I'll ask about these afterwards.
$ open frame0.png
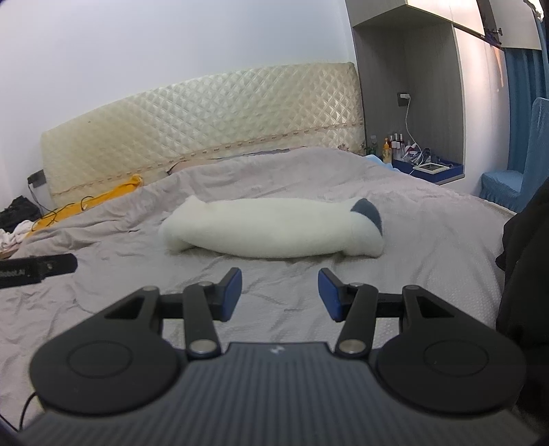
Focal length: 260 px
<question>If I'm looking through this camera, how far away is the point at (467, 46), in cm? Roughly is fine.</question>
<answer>86</answer>
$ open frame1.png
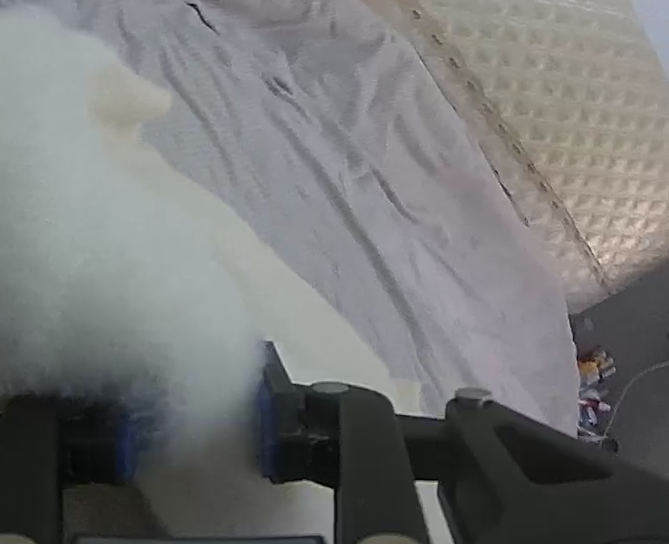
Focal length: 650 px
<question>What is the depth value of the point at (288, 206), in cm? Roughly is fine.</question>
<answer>62</answer>
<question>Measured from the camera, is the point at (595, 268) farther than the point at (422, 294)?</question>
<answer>Yes.</answer>
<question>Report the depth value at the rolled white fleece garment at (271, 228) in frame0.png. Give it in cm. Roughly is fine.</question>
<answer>55</answer>
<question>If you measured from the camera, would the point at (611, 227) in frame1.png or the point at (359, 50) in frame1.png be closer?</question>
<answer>point at (359, 50) in frame1.png</answer>
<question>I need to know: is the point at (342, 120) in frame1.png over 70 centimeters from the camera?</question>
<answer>Yes.</answer>
